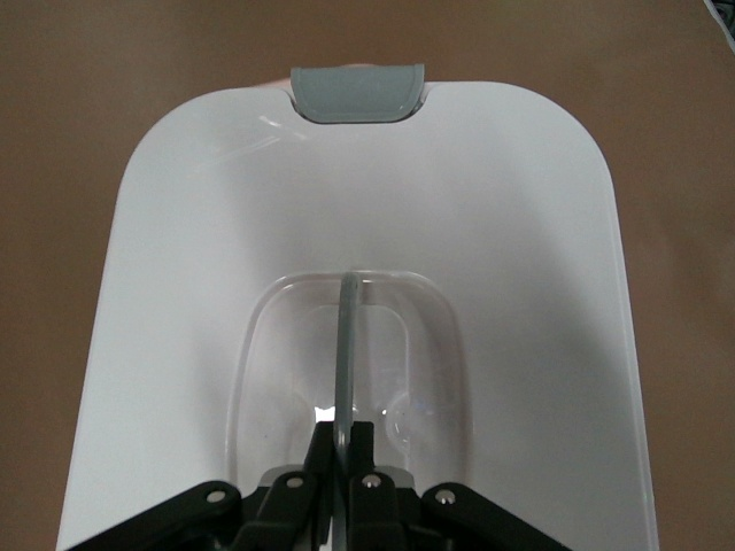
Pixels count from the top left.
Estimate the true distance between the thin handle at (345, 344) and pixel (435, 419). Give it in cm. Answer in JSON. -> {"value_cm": 5.5}
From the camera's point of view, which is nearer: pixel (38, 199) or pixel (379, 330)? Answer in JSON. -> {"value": "pixel (379, 330)"}
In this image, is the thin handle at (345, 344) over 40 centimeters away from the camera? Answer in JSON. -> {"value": false}
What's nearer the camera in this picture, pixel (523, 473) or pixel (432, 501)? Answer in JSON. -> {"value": "pixel (432, 501)"}
